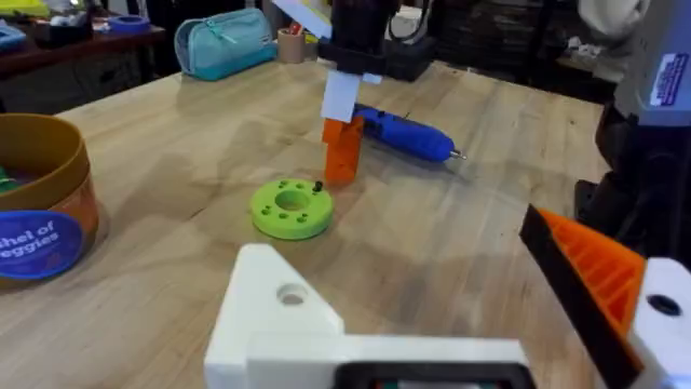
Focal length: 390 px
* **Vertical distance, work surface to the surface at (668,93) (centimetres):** 19
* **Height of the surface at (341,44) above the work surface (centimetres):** 18
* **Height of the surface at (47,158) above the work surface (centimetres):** 5
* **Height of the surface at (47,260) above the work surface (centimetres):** 2
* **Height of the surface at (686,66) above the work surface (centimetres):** 21
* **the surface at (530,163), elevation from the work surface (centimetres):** 0
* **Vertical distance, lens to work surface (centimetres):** 28
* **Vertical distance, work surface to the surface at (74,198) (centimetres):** 6
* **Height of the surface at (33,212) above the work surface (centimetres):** 7
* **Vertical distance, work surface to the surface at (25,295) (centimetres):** 0
